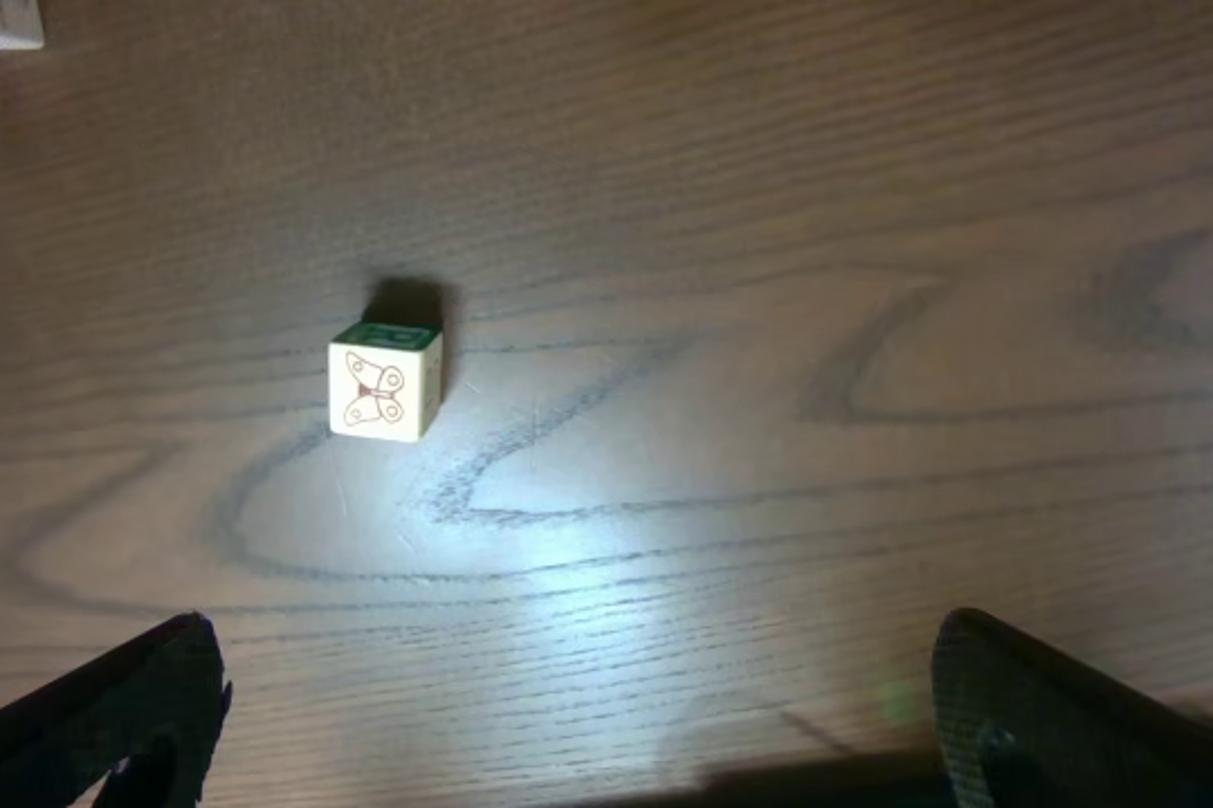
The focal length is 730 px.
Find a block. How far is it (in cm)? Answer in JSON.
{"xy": [385, 357], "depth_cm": 22.5}
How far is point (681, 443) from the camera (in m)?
0.260
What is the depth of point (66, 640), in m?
0.308
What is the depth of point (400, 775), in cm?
31.9
